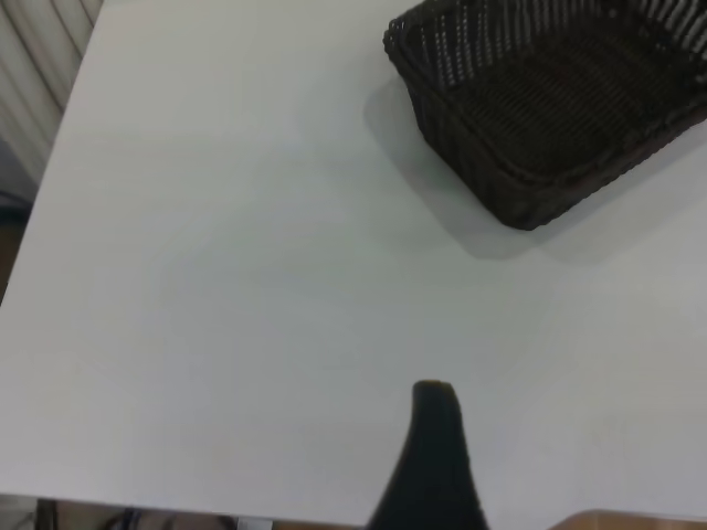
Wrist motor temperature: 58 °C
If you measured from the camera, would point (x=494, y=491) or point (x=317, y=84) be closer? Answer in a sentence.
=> I'd say point (x=494, y=491).
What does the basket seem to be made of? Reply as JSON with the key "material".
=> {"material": "woven wicker or plastic"}
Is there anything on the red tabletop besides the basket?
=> The tabletop is white, not red, and only the basket can be seen resting on it.
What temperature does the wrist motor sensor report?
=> The wrist motor temperature is 58 °C.
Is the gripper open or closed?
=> It can't be told from this photo, as only one dark finger-like shape is clearly in view at the bottom edge.
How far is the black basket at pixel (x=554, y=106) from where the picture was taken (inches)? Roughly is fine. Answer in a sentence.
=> The camera is 23 in from the black basket at pixel (x=554, y=106).
